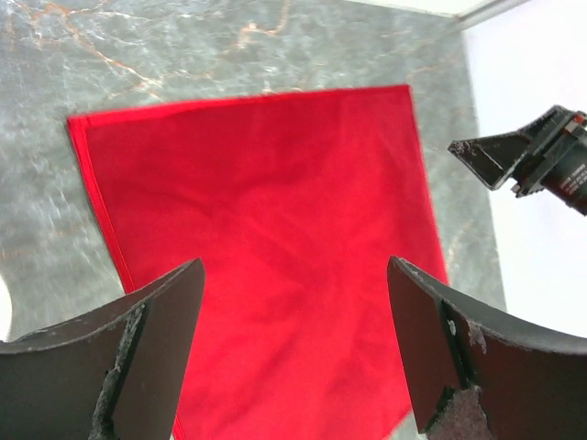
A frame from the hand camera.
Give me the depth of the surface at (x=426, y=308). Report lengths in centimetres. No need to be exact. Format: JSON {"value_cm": 10}
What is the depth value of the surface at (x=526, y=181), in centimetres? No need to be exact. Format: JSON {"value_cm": 38}
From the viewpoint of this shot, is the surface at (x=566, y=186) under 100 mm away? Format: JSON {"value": false}
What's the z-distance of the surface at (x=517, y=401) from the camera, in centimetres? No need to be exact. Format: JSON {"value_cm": 6}
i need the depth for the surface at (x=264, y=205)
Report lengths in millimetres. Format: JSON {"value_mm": 377}
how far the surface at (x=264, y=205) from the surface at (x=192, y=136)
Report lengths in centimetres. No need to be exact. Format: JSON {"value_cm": 10}
